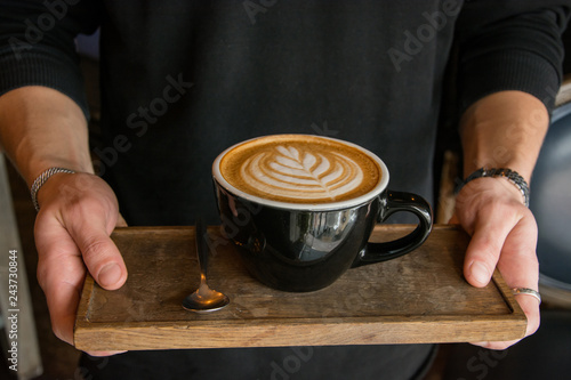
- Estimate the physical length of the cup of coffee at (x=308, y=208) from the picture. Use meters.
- 0.145 m.
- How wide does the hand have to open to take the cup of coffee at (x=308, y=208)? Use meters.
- 0.103 m.
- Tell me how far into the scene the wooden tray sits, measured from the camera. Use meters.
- 0.470 m.
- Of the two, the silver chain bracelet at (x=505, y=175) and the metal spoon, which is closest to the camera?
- The metal spoon.
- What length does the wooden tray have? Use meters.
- 0.292 m.
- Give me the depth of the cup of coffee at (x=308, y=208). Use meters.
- 0.441 m.
